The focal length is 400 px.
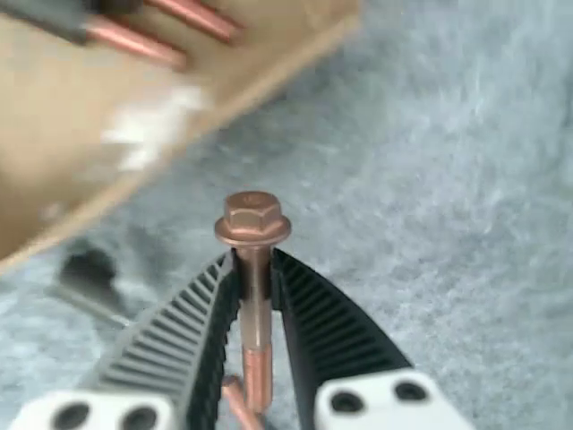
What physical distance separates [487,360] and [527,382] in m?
0.023

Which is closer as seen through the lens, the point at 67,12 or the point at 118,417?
the point at 118,417

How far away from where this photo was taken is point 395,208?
0.514 ft

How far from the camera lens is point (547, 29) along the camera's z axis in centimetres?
13.4

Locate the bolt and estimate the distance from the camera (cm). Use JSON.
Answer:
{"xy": [255, 224], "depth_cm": 10.9}

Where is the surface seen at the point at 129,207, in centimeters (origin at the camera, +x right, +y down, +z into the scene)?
(-6.1, -0.4, 15.7)

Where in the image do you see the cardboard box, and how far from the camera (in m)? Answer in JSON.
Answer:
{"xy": [81, 152], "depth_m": 0.152}

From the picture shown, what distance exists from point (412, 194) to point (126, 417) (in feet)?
0.401

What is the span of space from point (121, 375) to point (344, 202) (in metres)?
0.100

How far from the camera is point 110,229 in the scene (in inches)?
6.31

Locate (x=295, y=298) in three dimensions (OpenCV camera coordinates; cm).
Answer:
(0.2, 2.1, 10.3)

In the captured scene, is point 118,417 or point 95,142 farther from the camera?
point 95,142

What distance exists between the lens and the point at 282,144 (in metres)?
0.148

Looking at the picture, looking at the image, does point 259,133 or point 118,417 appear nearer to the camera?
point 118,417

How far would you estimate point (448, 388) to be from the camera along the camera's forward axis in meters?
0.185

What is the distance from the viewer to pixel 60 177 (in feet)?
0.507

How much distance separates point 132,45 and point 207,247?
0.077 metres

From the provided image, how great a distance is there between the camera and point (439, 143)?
0.486 feet

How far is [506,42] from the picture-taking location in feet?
0.445
